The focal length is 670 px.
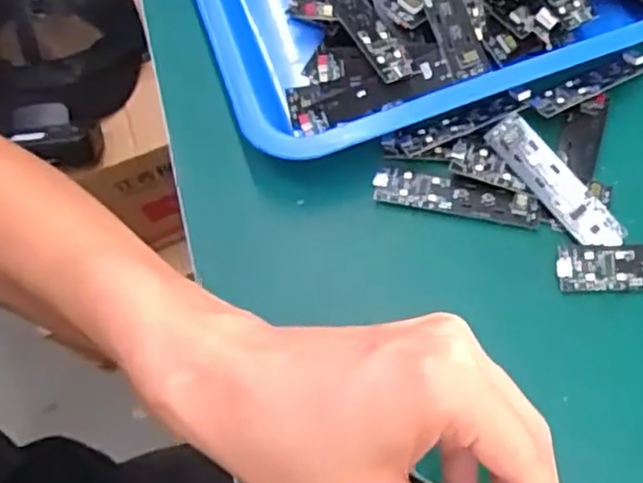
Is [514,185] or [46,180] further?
[514,185]

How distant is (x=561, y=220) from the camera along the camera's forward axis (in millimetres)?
348

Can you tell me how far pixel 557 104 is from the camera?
366mm

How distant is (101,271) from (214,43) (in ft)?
0.626

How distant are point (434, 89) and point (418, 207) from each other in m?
0.067

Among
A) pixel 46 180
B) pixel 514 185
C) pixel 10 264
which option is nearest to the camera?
pixel 10 264

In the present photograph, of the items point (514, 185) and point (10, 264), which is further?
point (514, 185)

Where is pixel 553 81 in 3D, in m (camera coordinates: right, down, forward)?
(0.140, -0.095, 0.377)

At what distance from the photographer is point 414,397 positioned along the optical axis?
21.8cm

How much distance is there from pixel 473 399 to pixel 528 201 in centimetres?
16.9

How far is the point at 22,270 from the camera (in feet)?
0.925

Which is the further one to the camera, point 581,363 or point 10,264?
point 581,363

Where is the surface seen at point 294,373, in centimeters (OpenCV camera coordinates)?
(-0.6, 4.0, 23.2)

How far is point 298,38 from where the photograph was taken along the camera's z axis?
17.95 inches

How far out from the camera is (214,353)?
9.51 inches

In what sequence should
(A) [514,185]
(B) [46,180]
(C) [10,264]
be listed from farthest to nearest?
(A) [514,185]
(B) [46,180]
(C) [10,264]

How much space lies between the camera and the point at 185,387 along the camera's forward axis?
0.789ft

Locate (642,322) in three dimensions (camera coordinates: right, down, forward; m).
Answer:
(0.163, 0.041, 0.327)

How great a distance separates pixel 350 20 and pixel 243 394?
234 mm

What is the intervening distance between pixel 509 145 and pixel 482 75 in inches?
1.73

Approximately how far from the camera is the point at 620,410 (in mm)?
316

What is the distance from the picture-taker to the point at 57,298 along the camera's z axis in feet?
0.904

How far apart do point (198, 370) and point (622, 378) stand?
203 millimetres
